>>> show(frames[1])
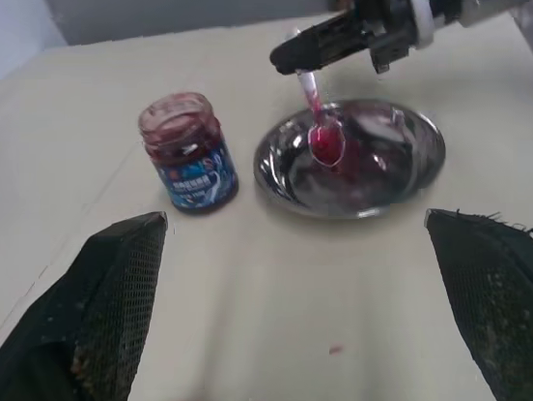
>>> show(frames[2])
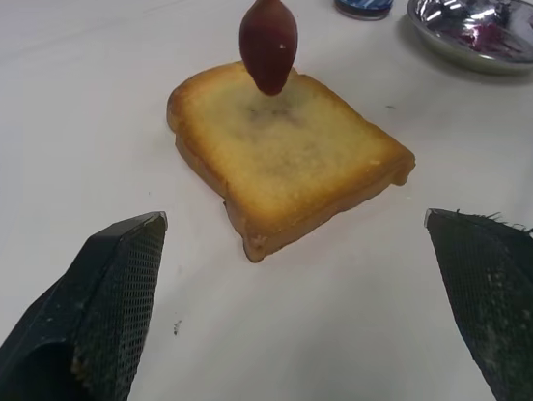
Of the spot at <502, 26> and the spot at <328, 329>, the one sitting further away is the spot at <502, 26>.
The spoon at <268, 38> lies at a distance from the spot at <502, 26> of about 29.8 cm.
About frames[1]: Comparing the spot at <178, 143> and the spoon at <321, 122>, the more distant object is the spoon at <321, 122>.
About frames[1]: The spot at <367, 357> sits 19.9 cm from the camera.
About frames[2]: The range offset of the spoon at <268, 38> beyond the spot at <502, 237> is 11.0 cm.
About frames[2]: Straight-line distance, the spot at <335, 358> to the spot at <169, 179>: 13.0 cm.
